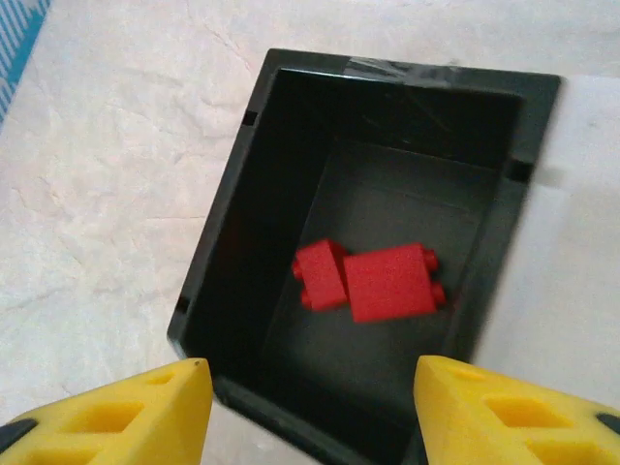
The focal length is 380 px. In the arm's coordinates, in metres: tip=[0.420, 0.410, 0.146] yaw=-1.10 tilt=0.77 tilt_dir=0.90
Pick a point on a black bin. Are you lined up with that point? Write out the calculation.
Black bin: at (231, 242)
Where the gripper would land if it went straight down: (397, 346)
Gap right in the picture: about -0.062 m
Gap up in the picture: about 0.050 m
Picture right, in the arm's axes = (cos(yaw), sin(yaw)) = (cos(-1.10), sin(-1.10)) = (0.454, -0.891)
Picture up, in the arm's axes = (-sin(yaw), cos(yaw)) = (0.891, 0.454)
Move = gap right * picture right + gap up * picture up = -0.062 * (0.454, -0.891) + 0.050 * (0.891, 0.454) = (0.016, 0.078) m
New position = tip + move = (0.420, 0.410) + (0.016, 0.078) = (0.436, 0.488) m
Length of the move = sqrt(0.016^2 + 0.078^2) = 0.080 m
Lined up (within 0.02 m)? 0.080 >= 0.02, so no
